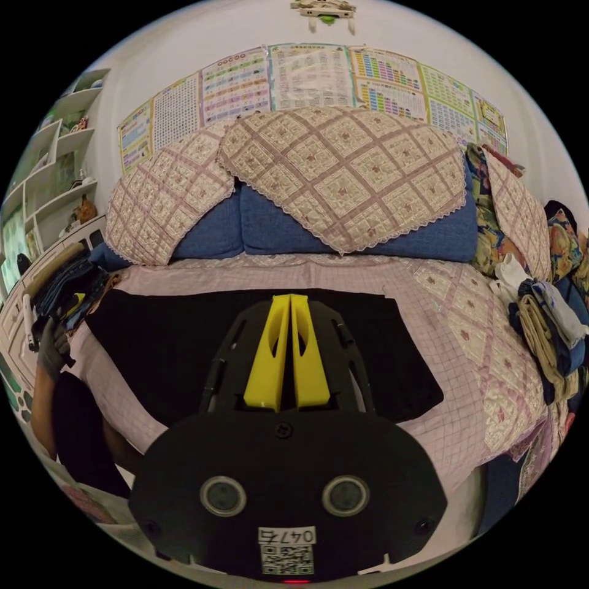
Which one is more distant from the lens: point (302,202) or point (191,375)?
point (302,202)
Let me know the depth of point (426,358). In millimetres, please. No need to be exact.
304mm
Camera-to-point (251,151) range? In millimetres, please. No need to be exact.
562mm
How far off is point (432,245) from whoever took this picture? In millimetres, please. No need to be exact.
566mm
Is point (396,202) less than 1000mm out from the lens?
yes
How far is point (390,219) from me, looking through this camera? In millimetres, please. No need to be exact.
544mm
